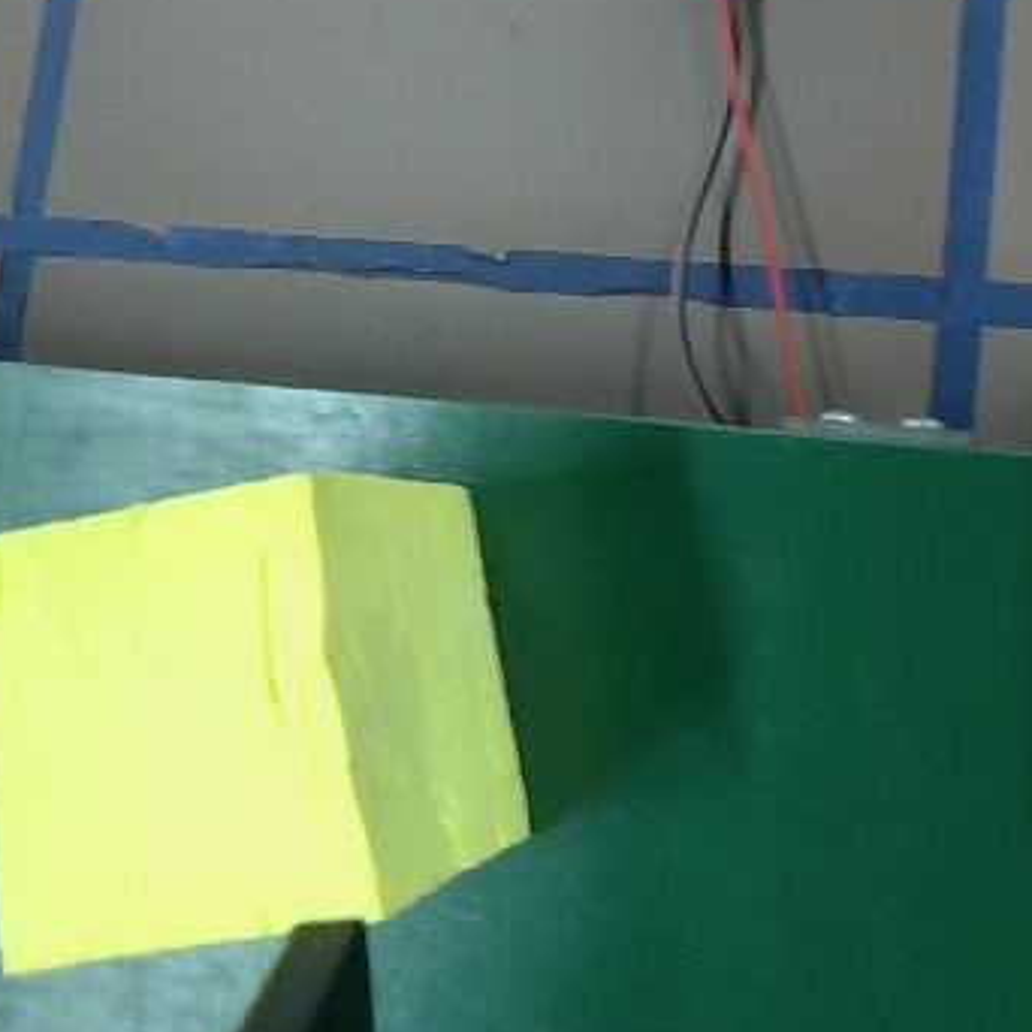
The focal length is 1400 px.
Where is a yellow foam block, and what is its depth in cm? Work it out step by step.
Position in the image: (245, 725)
Endpoints: (205, 492), (271, 933)
Size in the image = sqrt((271 - 205)^2 + (933 - 492)^2) = 446 px
Actual size ≈ 6.0 cm
Depth = focal length * actual size / size in the image = 1400 * 6.0 / 446 = 18.8 cm
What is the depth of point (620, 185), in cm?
32.8
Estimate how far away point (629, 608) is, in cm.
24.6
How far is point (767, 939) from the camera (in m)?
0.235
